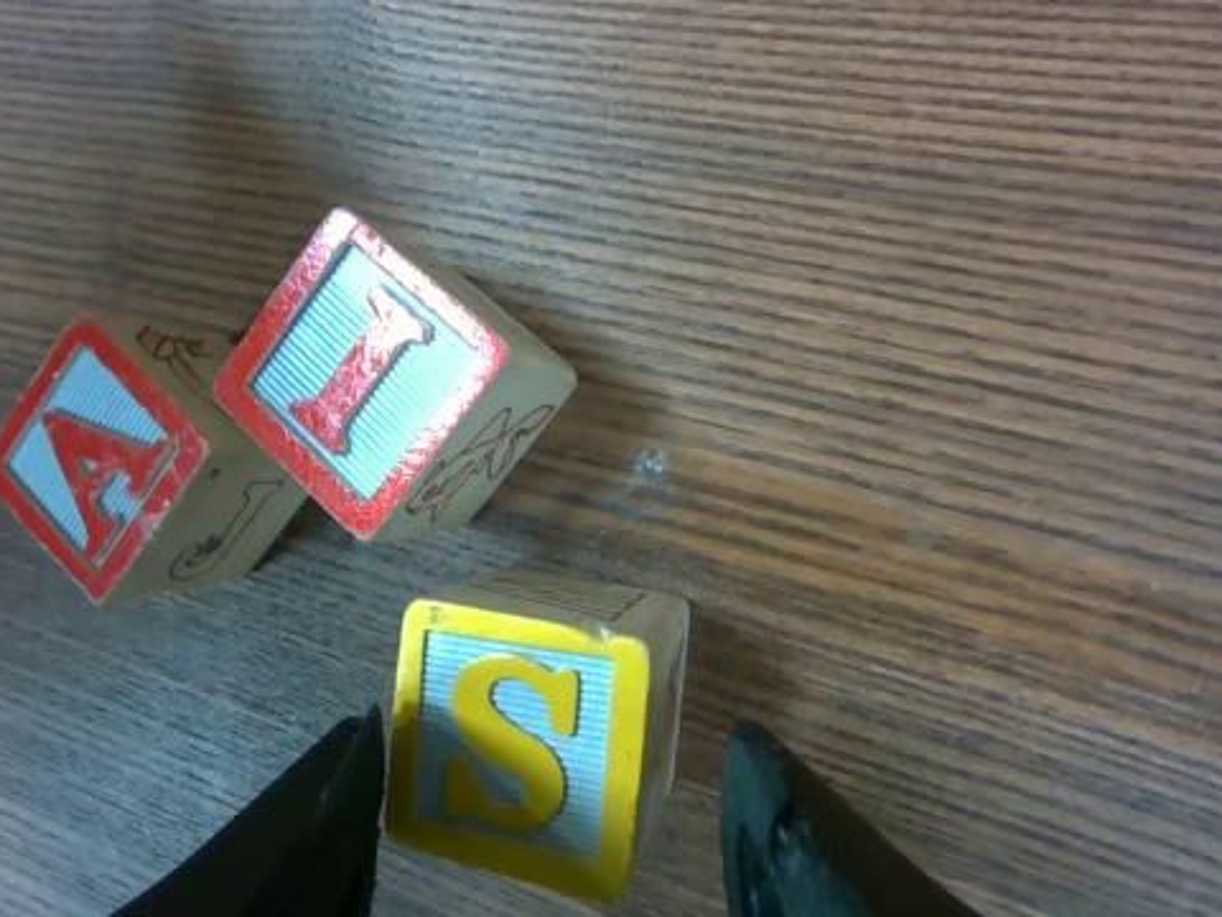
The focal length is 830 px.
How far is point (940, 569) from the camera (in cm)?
10.6
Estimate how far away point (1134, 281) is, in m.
0.100
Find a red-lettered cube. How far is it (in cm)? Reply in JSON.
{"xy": [148, 495], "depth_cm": 10.7}
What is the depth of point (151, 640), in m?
0.144
